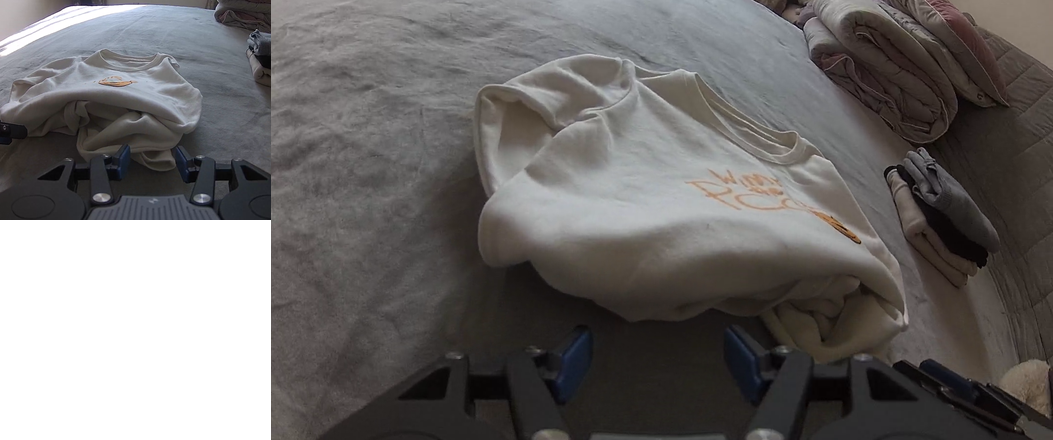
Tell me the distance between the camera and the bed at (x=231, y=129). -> 9.2 in, roughly.
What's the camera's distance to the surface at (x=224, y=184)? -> It's about 6.5 in away.
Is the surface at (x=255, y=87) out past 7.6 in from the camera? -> Yes
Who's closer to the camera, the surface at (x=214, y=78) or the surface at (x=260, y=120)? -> Looks like the surface at (x=260, y=120).
